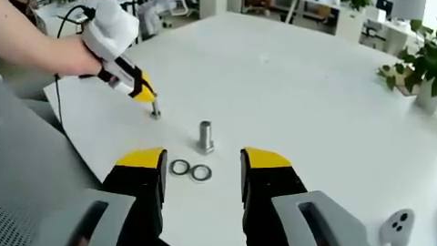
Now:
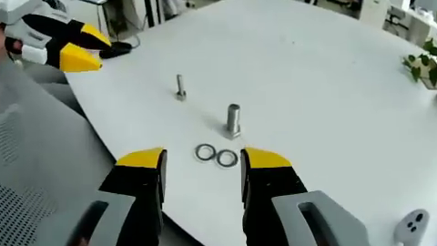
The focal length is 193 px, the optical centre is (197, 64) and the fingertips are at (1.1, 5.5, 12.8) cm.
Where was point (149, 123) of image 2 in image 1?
[126, 140]
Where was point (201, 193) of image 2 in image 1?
[178, 206]
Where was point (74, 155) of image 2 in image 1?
[54, 170]
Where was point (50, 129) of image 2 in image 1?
[32, 144]
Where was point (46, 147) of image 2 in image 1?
[28, 160]
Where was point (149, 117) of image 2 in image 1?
[126, 134]
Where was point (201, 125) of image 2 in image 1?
[175, 141]
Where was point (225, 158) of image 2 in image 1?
[199, 172]
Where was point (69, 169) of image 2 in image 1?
[50, 183]
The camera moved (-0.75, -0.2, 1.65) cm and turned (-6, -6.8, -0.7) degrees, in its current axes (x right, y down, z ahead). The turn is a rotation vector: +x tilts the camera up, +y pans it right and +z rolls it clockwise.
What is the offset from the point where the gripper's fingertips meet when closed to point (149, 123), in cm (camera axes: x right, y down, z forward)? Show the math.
Same point in image 1: (126, 140)
Lens distortion: too large to triangulate
Depth ≈ 34.7 cm
Right of the camera ≈ -9.0 cm
Down from the camera ≈ 11.2 cm
From the fingertips = (right, down, depth) - fingertips = (-9.0, 11.2, 34.7) - (1.1, 5.5, 12.8) = (-10.1, 5.7, 21.9) cm
Would closing now pinch that exact spot? no
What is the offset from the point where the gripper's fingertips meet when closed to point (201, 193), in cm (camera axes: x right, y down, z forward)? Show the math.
Same point in image 1: (178, 206)
Lens distortion: too large to triangulate
Depth ≈ 22.9 cm
Right of the camera ≈ 0.6 cm
Down from the camera ≈ 18.3 cm
From the fingertips = (right, down, depth) - fingertips = (0.6, 18.3, 22.9) - (1.1, 5.5, 12.8) = (-0.5, 12.8, 10.1) cm
Would closing now pinch that exact spot? no
